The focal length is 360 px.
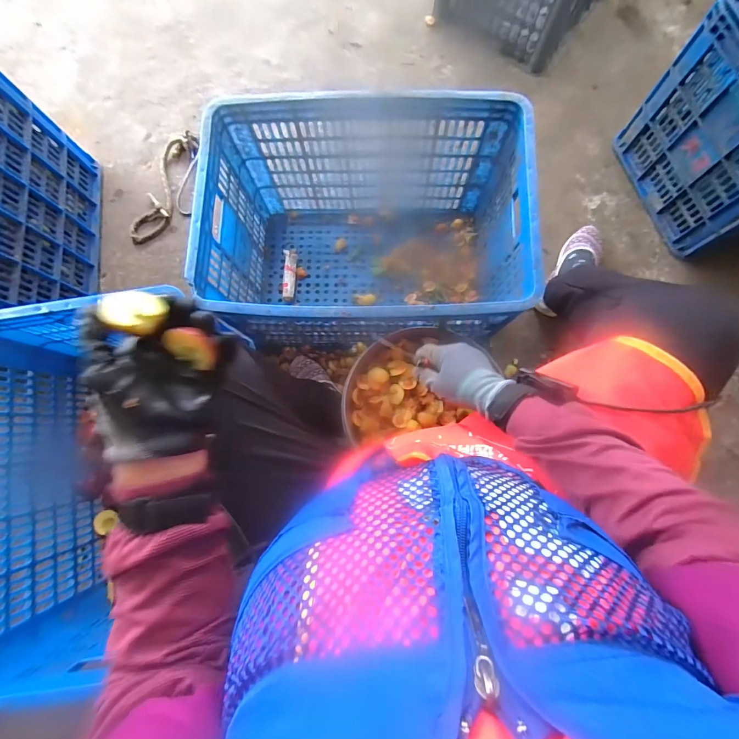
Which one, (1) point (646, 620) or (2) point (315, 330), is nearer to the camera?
(1) point (646, 620)

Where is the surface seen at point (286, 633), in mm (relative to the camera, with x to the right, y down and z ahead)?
(-45, 145, 199)

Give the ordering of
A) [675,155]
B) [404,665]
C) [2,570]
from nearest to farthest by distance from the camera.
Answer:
1. [404,665]
2. [2,570]
3. [675,155]

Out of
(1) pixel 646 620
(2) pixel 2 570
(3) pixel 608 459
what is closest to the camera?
(1) pixel 646 620

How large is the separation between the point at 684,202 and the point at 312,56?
966 millimetres

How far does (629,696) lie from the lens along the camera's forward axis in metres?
0.146

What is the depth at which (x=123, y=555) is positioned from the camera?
0.267 metres

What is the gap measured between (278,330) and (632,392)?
534 mm

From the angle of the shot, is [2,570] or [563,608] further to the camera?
[2,570]

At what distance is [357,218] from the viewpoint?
2.980ft

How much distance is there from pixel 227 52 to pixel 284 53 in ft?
0.481

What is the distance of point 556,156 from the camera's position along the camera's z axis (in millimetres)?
831

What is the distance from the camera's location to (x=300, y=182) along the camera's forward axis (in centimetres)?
78.0

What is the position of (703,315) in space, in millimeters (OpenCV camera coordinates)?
(391, -63, 425)

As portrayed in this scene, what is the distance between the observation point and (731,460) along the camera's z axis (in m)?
0.786

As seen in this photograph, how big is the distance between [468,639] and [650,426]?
34.8cm

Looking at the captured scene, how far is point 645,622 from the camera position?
0.184m

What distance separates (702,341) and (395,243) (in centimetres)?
62.6

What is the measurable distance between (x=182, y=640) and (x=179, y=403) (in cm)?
18.1

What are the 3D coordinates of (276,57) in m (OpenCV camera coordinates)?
(-0.248, -0.835, 0.973)

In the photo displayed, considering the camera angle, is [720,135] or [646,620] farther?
[720,135]

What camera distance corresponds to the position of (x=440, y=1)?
0.938 metres

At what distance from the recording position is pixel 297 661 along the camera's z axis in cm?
18.5
